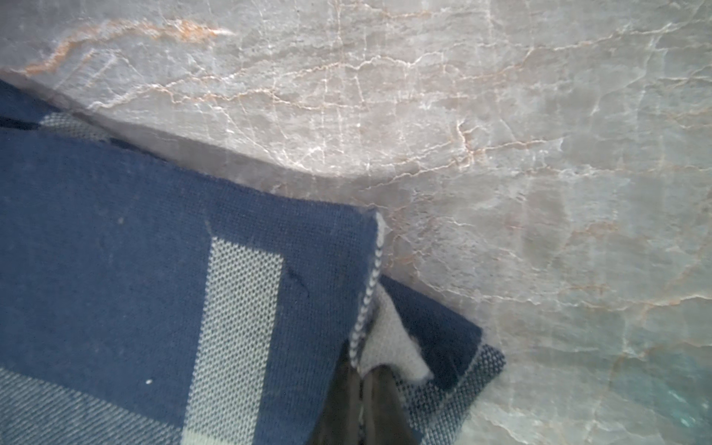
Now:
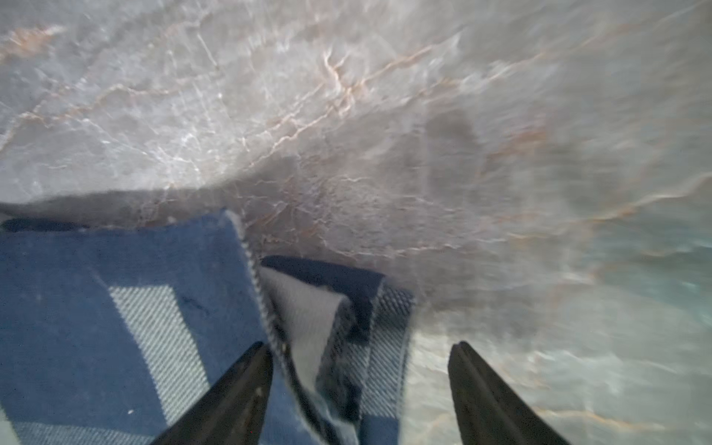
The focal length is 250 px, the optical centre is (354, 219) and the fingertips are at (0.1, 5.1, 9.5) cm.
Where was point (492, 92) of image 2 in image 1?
[582, 185]
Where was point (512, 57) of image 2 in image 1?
[599, 165]
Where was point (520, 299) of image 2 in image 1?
[584, 364]
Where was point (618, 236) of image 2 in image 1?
[667, 321]
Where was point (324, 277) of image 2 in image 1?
[419, 313]
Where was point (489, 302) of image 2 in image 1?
[558, 361]
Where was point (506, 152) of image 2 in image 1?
[586, 233]
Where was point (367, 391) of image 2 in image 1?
[427, 442]
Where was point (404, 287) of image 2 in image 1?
[486, 334]
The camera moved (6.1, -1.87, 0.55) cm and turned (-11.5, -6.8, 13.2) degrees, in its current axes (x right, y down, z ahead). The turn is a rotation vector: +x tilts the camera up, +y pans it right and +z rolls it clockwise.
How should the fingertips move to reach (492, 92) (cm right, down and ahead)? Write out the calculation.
Match in image 1: (582, 185)
Lens distortion: small
With the camera's turn undone = (582, 185) rotated by (11.5, 6.8, -13.2) degrees = (641, 56)
Disparity in x = 641 - 492 = 149 px
Pixels from centre = 641 - 354 = 287 px
Depth = (focal length * move right - pixels from centre * move ahead) / disparity = (250 * 6.1 - 287 * 0.55) / 149 = (1525 - 157.85) / 149 = 1367.15 / 149 = 9.2 cm
Right of the camera: about 5.0 cm
Down from the camera: about -4.3 cm
From the fingertips = (right, down, depth) - fingertips = (5.0, -4.3, 9.2) - (0.1, 5.1, 9.5) = (4.9, -9.4, -0.3) cm
Between the fingers? no
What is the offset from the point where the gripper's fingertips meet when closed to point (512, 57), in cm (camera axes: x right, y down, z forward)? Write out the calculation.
Match in image 1: (599, 165)
Lens distortion: small
With the camera's turn undone = (599, 165) rotated by (11.5, 6.8, -13.2) degrees = (665, 22)
Disparity in x = 665 - 512 = 153 px
Pixels from centre = 665 - 354 = 311 px
Depth = (focal length * move right - pixels from centre * move ahead) / disparity = (250 * 6.1 - 311 * 0.55) / 153 = (1525 - 171.05) / 153 = 1353.95 / 153 = 8.8 cm
Right of the camera: about 5.6 cm
Down from the camera: about -5.4 cm
From the fingertips = (right, down, depth) - fingertips = (5.6, -5.4, 8.8) - (0.1, 5.1, 9.5) = (5.5, -10.5, -0.7) cm
Between the fingers? no
